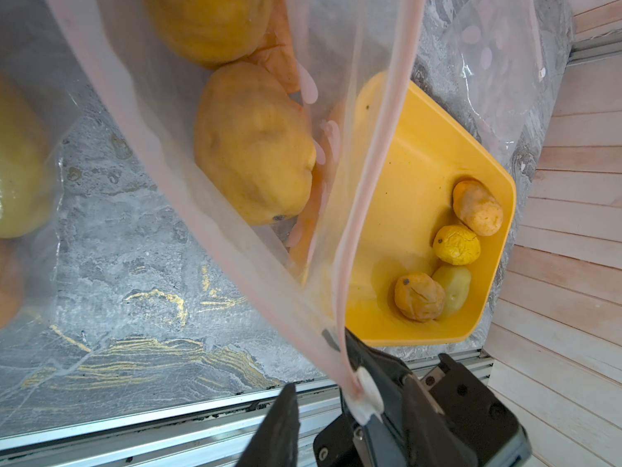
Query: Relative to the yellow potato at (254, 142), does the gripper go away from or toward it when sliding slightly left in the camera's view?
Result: Toward.
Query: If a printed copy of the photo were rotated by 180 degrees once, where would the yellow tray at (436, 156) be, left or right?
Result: Left.
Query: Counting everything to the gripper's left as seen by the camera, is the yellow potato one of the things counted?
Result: Yes.
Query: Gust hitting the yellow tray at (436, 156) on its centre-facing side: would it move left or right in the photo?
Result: Right.
